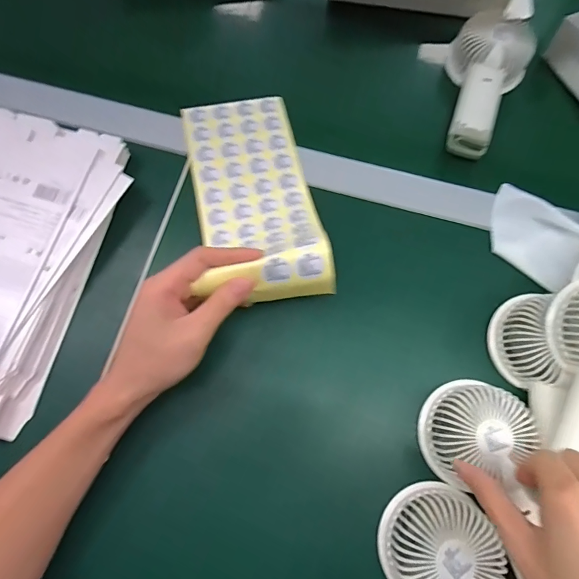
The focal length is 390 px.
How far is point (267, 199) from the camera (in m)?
0.357
